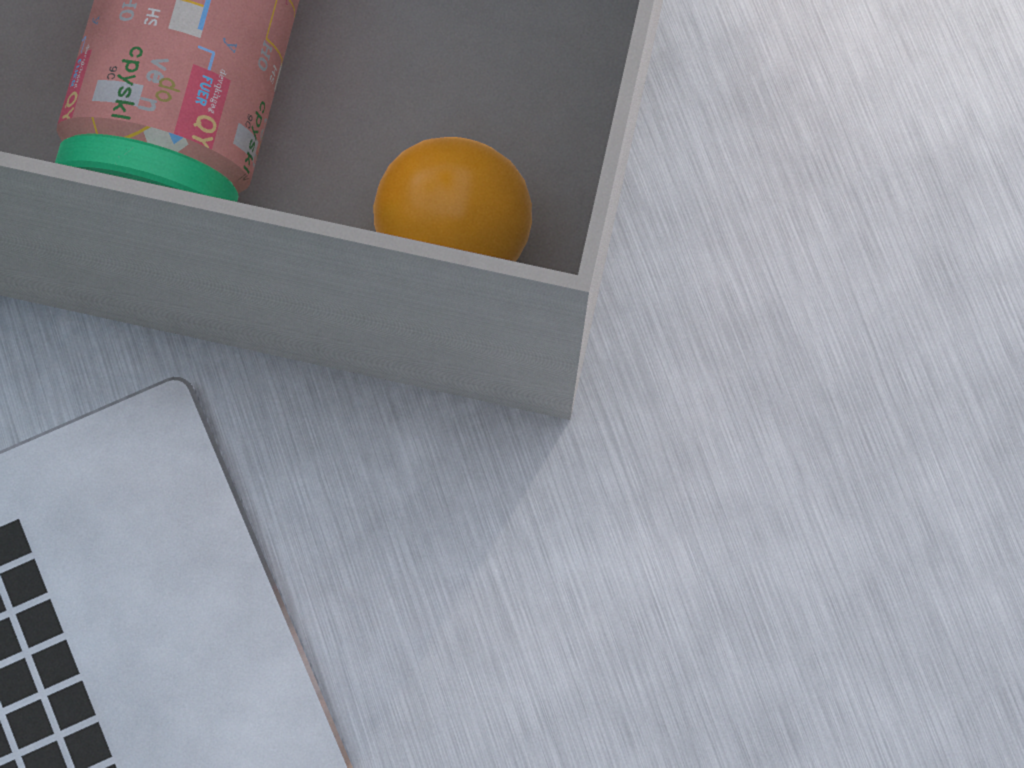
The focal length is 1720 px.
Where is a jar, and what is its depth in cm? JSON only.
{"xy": [175, 91], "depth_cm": 71.0}
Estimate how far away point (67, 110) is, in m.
0.723
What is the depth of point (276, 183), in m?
0.788
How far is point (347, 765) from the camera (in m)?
0.726
